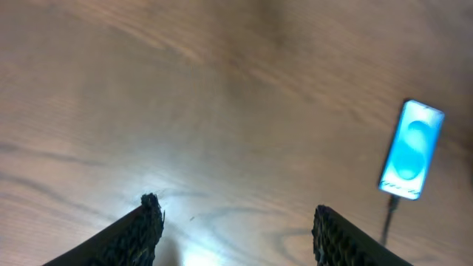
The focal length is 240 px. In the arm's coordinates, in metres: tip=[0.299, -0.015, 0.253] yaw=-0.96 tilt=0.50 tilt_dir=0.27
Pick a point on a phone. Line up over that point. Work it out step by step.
Phone: pixel (404, 171)
Going straight down, the gripper lands at: (205, 157)
Gap right in the picture ~ 0.328 m
Gap up in the picture ~ -0.025 m
Picture right, in the arm's axes = (cos(yaw), sin(yaw)) = (cos(-0.96), sin(-0.96)) = (0.574, -0.819)
Picture up, in the arm's axes = (-sin(yaw), cos(yaw)) = (0.819, 0.574)
Move = gap right * picture right + gap up * picture up = 0.328 * (0.574, -0.819) + (-0.025) * (0.819, 0.574) = (0.168, -0.283) m
New position = tip + move = (0.299, -0.015) + (0.168, -0.283) = (0.467, -0.298) m
Length of the move = sqrt(0.168**2 + (-0.283)**2) = 0.329 m
Lined up before moving (within 0.02 m)? 0.329 >= 0.02, so no
